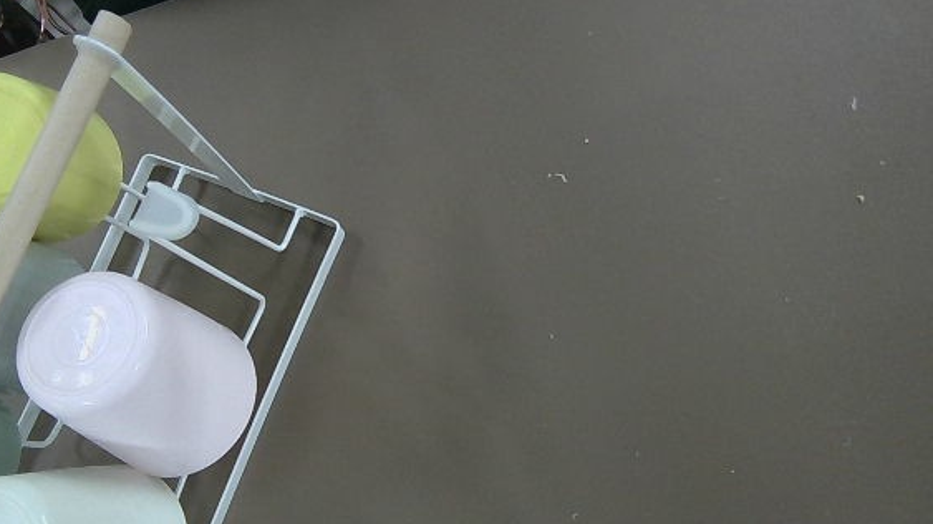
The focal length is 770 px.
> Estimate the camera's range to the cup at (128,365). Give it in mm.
around 281 mm
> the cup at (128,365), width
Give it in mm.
around 63 mm
